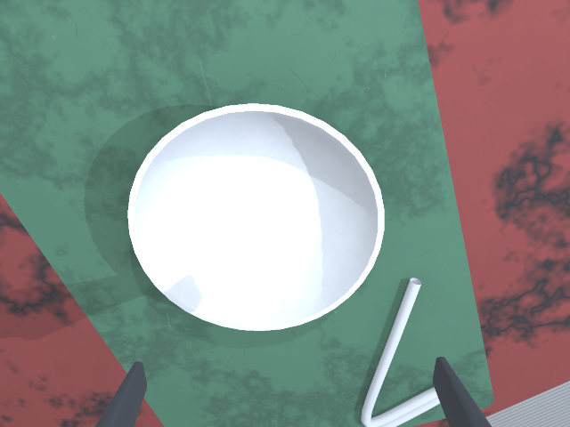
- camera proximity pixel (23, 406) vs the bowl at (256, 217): bowl at (256, 217)
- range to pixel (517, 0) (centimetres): 19.4
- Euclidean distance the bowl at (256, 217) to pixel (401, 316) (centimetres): 10.9
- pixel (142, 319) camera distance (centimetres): 26.8
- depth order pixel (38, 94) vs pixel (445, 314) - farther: pixel (445, 314)
